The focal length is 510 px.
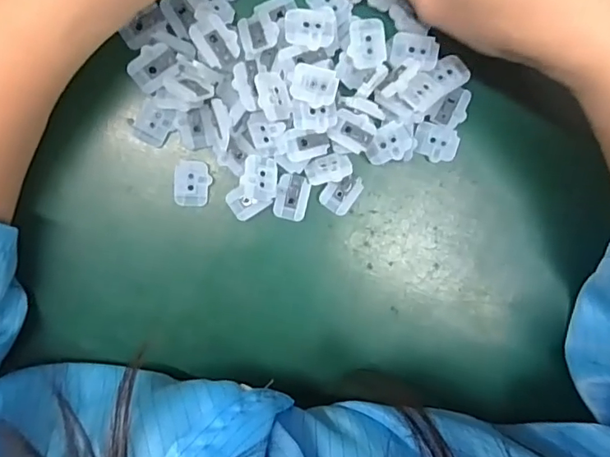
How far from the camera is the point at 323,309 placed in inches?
10.13

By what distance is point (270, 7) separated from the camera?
23.4cm

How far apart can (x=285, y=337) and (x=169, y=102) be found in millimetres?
126

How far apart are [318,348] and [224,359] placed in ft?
0.15

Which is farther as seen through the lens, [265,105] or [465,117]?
[465,117]

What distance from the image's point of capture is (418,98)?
0.23m

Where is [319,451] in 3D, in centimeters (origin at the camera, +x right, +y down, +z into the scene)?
(0.6, 9.0, 20.6)

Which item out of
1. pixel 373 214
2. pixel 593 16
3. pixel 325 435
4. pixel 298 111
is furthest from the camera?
pixel 373 214

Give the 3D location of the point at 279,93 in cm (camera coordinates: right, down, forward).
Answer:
(-1.1, -5.9, 22.5)

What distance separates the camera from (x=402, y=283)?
0.843ft

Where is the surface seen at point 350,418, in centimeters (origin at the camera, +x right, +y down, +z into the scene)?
(2.0, 8.3, 22.3)

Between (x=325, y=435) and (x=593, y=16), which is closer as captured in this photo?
(x=593, y=16)

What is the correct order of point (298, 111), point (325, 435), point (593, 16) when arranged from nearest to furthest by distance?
point (593, 16) → point (325, 435) → point (298, 111)

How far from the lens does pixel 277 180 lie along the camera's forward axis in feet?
0.80

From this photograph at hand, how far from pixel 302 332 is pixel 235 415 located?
0.07 metres

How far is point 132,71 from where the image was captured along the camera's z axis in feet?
0.75

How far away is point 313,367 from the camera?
25.4 cm

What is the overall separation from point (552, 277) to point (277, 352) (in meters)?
0.15

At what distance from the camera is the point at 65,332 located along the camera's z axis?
0.25 meters

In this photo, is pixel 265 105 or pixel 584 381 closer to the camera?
pixel 265 105

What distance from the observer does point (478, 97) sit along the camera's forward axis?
0.810ft

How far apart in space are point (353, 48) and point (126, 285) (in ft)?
0.51

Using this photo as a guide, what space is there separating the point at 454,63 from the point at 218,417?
7.48 inches
